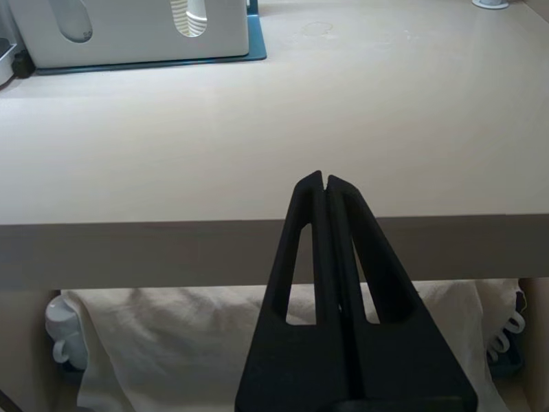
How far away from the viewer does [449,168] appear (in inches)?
16.54

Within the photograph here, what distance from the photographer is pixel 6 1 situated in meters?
0.533

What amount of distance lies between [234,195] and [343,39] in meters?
0.352

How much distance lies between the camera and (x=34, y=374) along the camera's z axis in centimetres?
69.4

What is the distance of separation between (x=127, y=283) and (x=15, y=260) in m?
0.100

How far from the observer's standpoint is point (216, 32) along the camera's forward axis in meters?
0.563

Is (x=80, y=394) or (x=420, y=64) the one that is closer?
(x=420, y=64)

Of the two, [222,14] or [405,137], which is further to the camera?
[222,14]

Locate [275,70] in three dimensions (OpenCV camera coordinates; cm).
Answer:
(0.1, -17.0, 56.8)

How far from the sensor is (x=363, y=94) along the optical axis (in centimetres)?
52.0

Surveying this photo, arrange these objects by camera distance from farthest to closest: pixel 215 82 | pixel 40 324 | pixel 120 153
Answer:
1. pixel 40 324
2. pixel 215 82
3. pixel 120 153

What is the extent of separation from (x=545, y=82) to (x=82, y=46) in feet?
1.858

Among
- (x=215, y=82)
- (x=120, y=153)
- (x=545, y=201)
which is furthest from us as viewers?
(x=215, y=82)

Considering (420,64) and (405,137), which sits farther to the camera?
(420,64)

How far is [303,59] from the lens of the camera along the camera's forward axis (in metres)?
0.589

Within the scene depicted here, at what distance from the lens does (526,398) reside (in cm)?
73.9

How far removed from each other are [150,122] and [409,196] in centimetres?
28.1

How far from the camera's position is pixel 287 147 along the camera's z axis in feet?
1.474

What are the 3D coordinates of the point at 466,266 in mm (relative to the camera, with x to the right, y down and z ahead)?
(183, 58, 423)

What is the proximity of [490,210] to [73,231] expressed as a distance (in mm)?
356

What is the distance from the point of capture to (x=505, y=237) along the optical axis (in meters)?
0.394

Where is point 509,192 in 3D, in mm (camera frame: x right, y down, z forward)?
(209, -12, 395)

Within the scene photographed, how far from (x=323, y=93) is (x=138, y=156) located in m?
0.223
